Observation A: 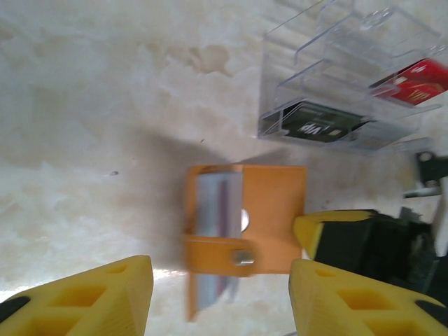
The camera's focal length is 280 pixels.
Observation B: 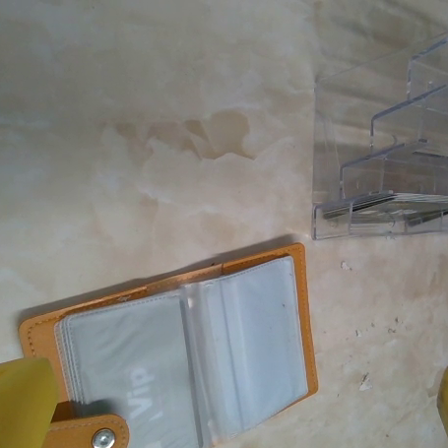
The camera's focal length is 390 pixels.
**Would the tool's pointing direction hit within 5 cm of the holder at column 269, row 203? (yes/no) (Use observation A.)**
No.

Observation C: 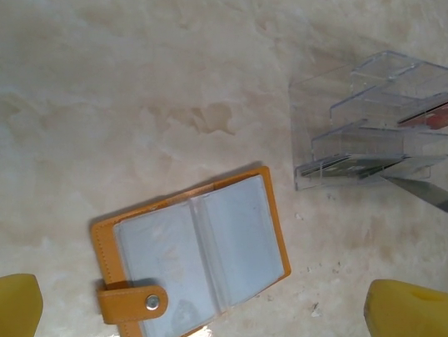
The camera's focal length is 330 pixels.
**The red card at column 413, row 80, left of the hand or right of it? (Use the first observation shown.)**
right

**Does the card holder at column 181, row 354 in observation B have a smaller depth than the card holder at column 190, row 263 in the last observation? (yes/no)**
Yes.

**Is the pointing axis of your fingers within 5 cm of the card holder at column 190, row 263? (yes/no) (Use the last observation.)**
No.

